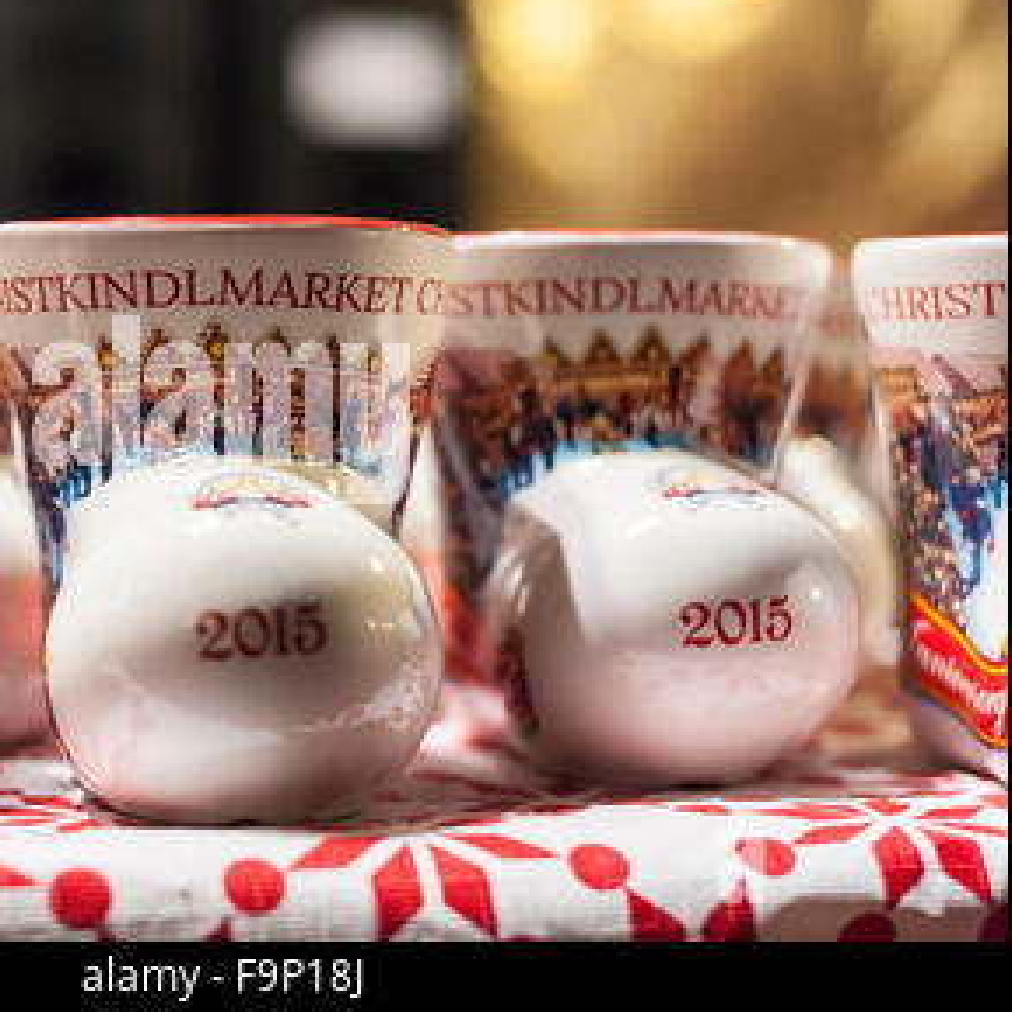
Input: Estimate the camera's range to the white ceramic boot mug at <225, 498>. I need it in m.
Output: 0.450 m
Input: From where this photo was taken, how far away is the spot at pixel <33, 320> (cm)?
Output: 47.3 cm
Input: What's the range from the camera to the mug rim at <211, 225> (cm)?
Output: 46.0 cm
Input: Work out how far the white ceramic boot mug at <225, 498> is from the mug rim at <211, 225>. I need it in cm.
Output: 4.7 cm
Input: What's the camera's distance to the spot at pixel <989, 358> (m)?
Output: 0.485 m
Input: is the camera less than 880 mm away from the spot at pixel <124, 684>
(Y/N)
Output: Y
